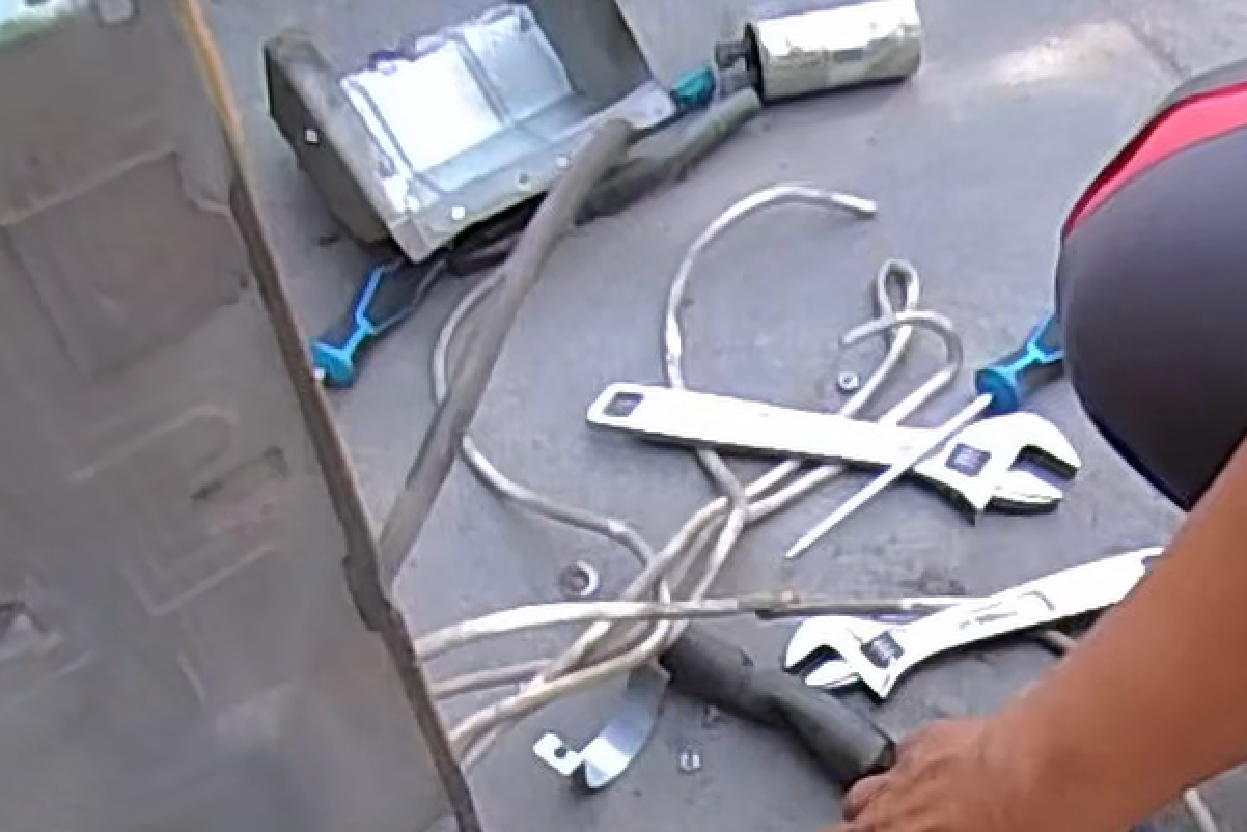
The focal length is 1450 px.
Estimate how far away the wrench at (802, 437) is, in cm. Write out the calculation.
Opposite edges: (590, 428), (1079, 469)
Actual size parallel to the image plane ≈ 25.2 cm
Size in the image = √((1079 − 590)² + (469 − 428)²) = 491 px
Distance from the camera = focal length × actual size ÷ size in the image = 1450 × 25.2 ÷ 491 = 74.4 cm
